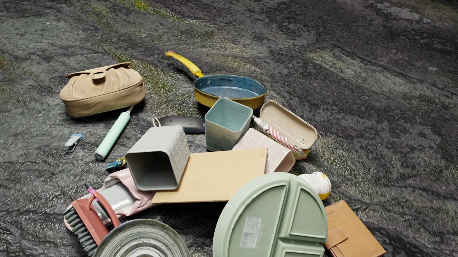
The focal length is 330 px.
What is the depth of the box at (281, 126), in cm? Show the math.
Edges: (261, 106), (311, 146)
Physical span ≈ 15.3 cm
Span in the image = √((311 − 261)² + (146 − 106)²) = 64 px
Distance = focal length × physical span / span in the image = 330 × 15.3 / 64 = 78.9 cm
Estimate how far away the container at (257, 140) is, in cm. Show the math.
Edges: (242, 136), (289, 170)
Physical span ≈ 13.0 cm
Span in the image = √((289 − 242)² + (170 − 136)²) = 58 px
Distance = focal length × physical span / span in the image = 330 × 13.0 / 58 = 74.0 cm
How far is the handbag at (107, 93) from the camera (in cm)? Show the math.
Edges: (59, 97), (142, 78)
Physical span ≈ 22.1 cm
Span in the image = √((142 − 59)² + (97 − 78)²) = 85 px
Distance = focal length × physical span / span in the image = 330 × 22.1 / 85 = 85.8 cm
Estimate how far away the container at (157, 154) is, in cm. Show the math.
Edges: (124, 156), (189, 156)
Physical span ≈ 13.0 cm
Span in the image = 189 − 124 = 65 px
Distance = focal length × physical span / span in the image = 330 × 13.0 / 65 = 66.0 cm
